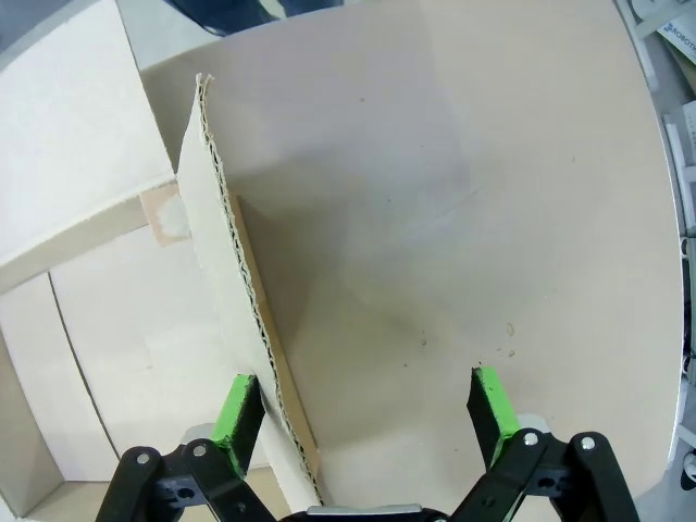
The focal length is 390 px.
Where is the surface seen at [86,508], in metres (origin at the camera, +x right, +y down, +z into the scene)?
(-0.280, 0.254, 0.295)

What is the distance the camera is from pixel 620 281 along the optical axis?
1.007 feet

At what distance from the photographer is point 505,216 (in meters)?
0.305

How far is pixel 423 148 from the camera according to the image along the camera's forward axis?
302 millimetres

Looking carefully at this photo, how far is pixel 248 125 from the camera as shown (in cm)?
30.4

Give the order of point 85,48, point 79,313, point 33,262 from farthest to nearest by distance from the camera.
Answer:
1. point 79,313
2. point 33,262
3. point 85,48

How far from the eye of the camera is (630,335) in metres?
0.312

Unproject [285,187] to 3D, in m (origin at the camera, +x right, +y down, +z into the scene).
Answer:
(-0.051, -0.066, 0.308)

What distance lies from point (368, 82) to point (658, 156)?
0.296 meters

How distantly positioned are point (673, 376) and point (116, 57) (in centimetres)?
57.0

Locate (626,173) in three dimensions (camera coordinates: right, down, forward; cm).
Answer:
(26.1, -9.1, 29.6)

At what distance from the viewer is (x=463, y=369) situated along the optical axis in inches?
12.57

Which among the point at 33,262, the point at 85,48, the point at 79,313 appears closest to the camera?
the point at 85,48

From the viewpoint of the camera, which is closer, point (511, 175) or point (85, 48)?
point (85, 48)

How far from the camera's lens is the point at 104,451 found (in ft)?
1.109

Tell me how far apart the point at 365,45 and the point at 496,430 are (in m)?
0.305

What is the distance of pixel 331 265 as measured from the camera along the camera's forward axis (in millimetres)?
313

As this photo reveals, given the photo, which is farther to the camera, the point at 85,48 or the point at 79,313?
the point at 79,313

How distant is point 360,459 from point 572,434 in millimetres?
213

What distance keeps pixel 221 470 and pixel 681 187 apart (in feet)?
5.160

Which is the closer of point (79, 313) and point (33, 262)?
point (33, 262)

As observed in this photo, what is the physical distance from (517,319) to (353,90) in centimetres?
23.5

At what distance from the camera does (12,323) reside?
0.329 m
